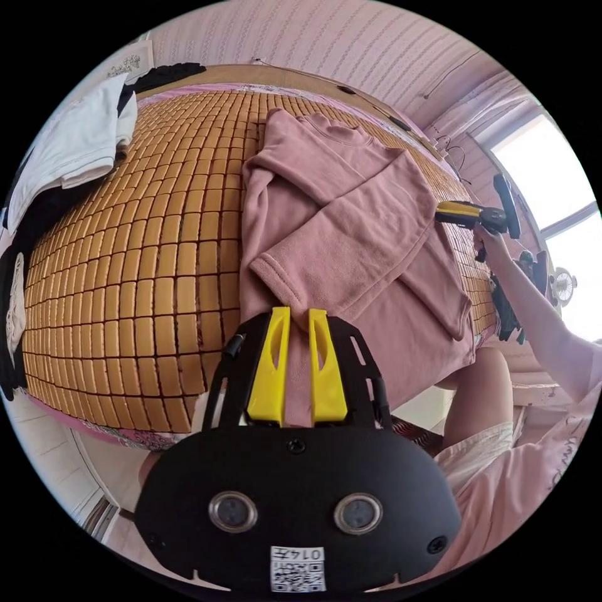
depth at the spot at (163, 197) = 154 millimeters
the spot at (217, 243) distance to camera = 171 millimeters
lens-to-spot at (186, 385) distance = 135 millimeters
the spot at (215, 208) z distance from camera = 175 millimeters
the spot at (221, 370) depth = 74 millimeters
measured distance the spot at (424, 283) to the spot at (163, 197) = 397 millimeters
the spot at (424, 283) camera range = 246 millimeters
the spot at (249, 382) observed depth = 70 millimeters
